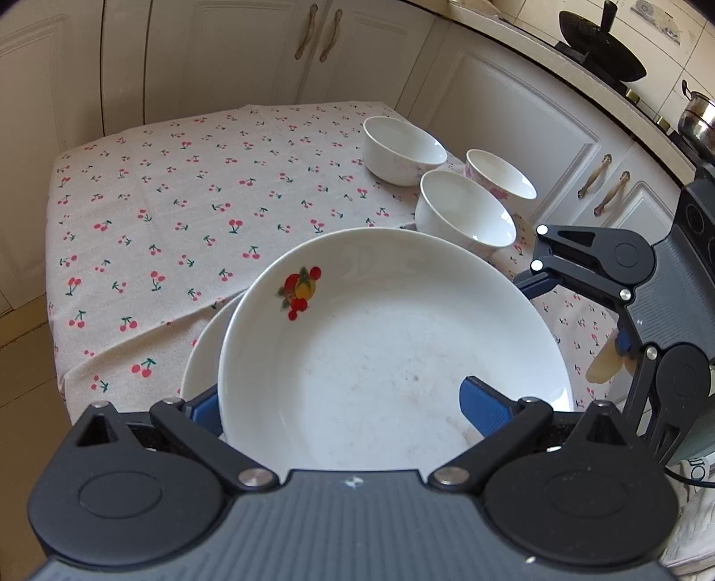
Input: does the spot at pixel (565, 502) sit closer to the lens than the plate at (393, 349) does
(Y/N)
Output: Y.
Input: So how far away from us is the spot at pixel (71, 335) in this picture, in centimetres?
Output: 17.0 cm.
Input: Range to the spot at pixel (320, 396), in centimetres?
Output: 15.3 cm.
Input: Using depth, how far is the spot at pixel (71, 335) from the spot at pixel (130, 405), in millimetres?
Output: 73 mm.
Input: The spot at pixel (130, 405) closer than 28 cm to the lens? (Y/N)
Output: Y.
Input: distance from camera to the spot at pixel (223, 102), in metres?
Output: 0.582 m.
